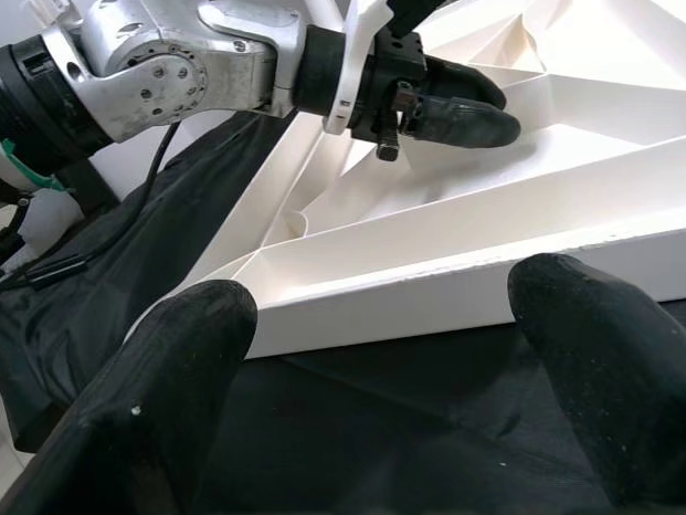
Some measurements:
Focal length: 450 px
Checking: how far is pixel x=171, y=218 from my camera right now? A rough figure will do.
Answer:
45 cm
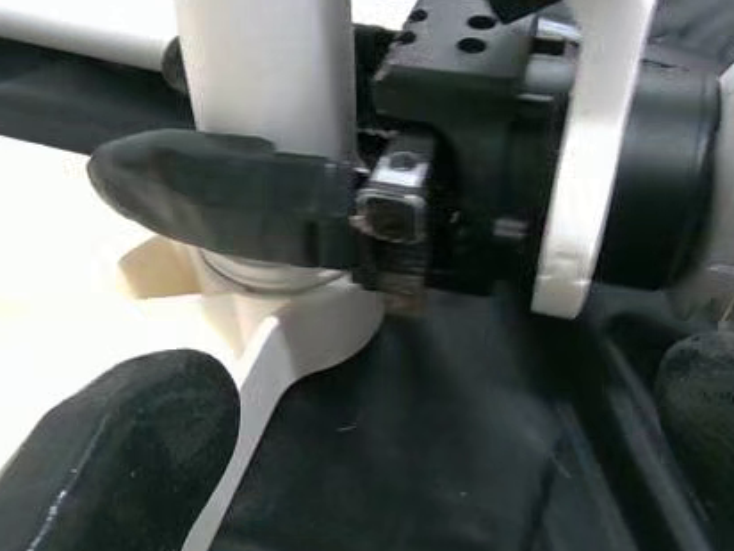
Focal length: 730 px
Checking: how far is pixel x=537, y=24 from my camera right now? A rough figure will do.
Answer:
14 cm
